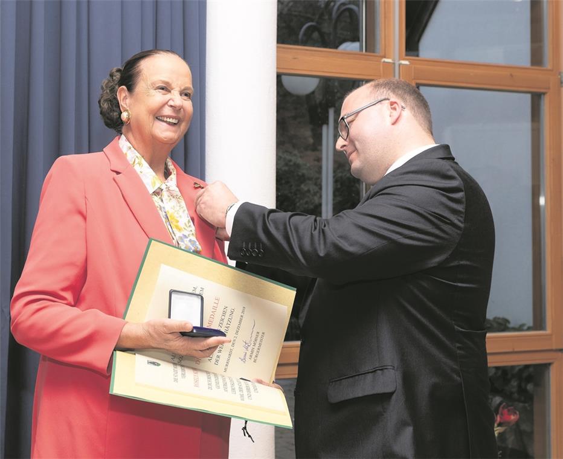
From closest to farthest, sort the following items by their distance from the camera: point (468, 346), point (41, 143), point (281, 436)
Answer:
point (468, 346) → point (41, 143) → point (281, 436)

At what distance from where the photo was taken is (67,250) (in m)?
1.55

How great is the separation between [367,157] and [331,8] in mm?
1879

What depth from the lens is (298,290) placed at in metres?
2.22

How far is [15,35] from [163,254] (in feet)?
4.73

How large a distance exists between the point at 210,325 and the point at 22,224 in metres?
1.28

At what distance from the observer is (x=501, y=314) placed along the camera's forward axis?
12.5 ft

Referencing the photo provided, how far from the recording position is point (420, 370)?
67.3 inches

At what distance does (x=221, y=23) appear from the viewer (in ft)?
9.46

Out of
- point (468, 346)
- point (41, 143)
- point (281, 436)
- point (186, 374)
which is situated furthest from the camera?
point (281, 436)

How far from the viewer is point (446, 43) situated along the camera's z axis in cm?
372

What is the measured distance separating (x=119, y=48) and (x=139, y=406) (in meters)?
1.58

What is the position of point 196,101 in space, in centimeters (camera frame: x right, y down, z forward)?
(-37, -55, 282)

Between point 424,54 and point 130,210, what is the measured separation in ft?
8.17

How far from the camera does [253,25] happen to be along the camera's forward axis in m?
2.92

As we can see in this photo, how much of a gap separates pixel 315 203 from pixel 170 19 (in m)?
1.23

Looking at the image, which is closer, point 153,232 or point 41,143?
point 153,232

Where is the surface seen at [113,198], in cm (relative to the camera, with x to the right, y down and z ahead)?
(-43, -8, 167)

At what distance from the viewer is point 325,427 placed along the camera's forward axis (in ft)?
5.77

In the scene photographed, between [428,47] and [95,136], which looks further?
[428,47]

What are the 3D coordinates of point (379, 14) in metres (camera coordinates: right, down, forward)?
(0.54, -1.20, 3.62)

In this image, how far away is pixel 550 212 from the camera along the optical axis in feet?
12.5

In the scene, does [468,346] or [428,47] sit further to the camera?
[428,47]
